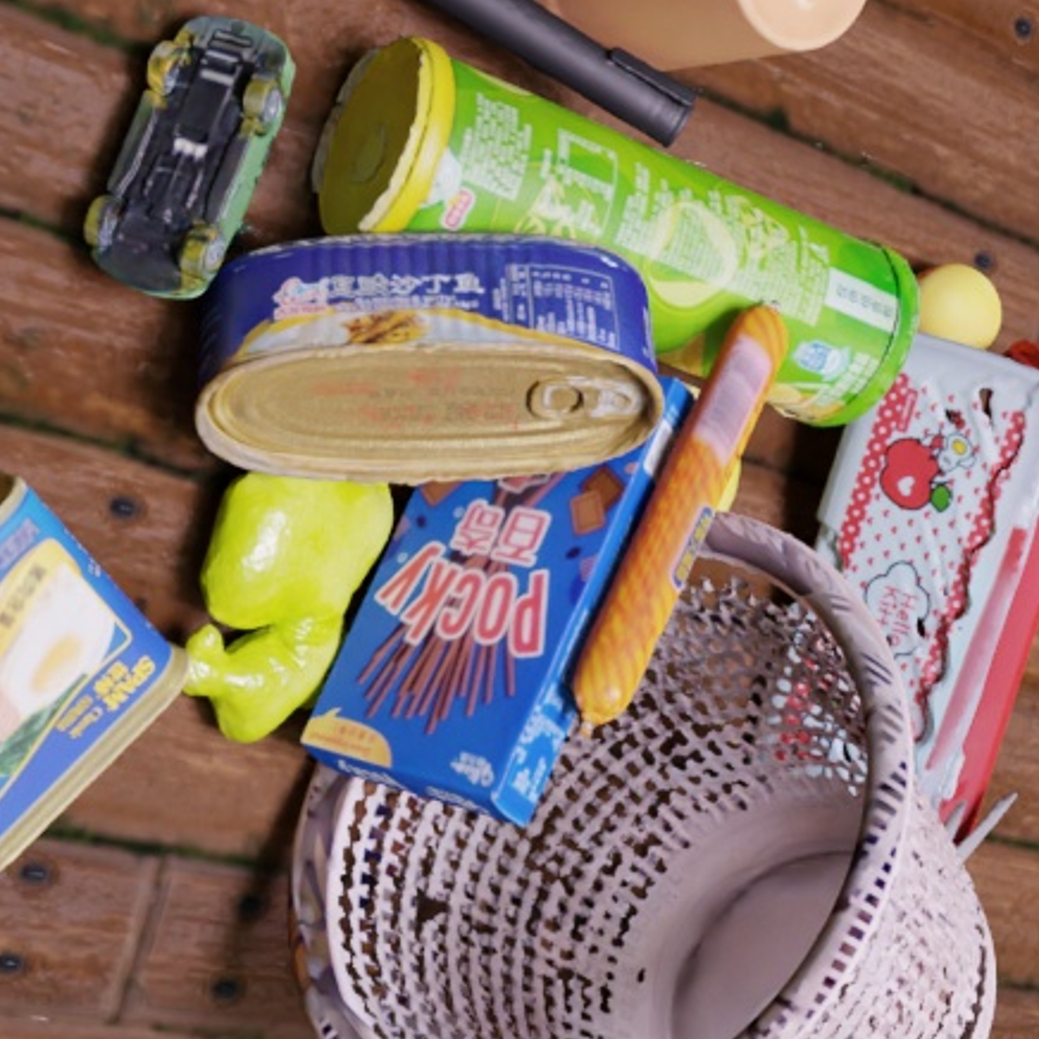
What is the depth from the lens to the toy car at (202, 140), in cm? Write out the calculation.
Edge pixels: (243, 21), (136, 290)
Actual size across the view ≈ 9.0 cm
Apparent size = √((243 - 136)² + (290 - 21)²) = 289 px
Focal length ≈ 2190 px
Distance = focal length · actual size / apparent size = 2190 · 9.0 / 289 = 68.2 cm
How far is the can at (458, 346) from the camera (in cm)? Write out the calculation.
Edge pixels: (201, 361), (656, 361)
Actual size across the view ≈ 14.6 cm
Apparent size = 656 - 201 = 455 px
Distance = focal length · actual size / apparent size = 2190 · 14.6 / 455 = 70.3 cm
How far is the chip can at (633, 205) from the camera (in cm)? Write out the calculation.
Edge pixels: (328, 117), (908, 350)
Actual size across the view ≈ 21.6 cm
Apparent size = √((908 - 328)² + (350 - 117)²) = 625 px
Distance = focal length · actual size / apparent size = 2190 · 21.6 / 625 = 75.7 cm
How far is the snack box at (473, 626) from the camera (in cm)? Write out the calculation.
Edge pixels: (669, 376), (478, 812)
Actual size across the view ≈ 16.0 cm
Apparent size = √((669 - 478)² + (812 - 376)²) = 476 px
Distance = focal length · actual size / apparent size = 2190 · 16.0 / 476 = 73.6 cm
